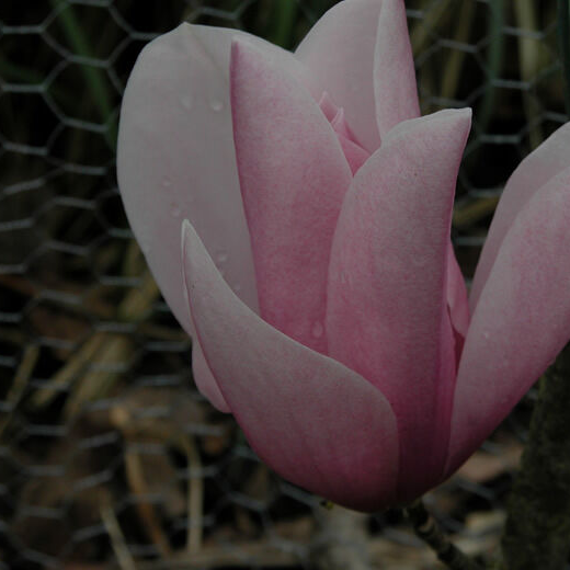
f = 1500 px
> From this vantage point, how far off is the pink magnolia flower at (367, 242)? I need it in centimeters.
From the lens, the pink magnolia flower at (367, 242) is about 28.9 centimeters away.
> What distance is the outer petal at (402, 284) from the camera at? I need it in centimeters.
The z-distance from the camera to the outer petal at (402, 284) is 29.1 centimeters.
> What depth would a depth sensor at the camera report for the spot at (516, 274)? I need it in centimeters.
The z-distance from the camera to the spot at (516, 274) is 29.4 centimeters.
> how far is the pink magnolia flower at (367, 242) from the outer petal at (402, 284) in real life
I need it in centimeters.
The pink magnolia flower at (367, 242) lies at a distance from the outer petal at (402, 284) of about 1.1 centimeters.
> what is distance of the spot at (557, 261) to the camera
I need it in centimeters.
Judging by eye, the spot at (557, 261) is 29.0 centimeters from the camera.
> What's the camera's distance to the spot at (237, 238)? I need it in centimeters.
In camera coordinates, the spot at (237, 238) has a depth of 33.1 centimeters.
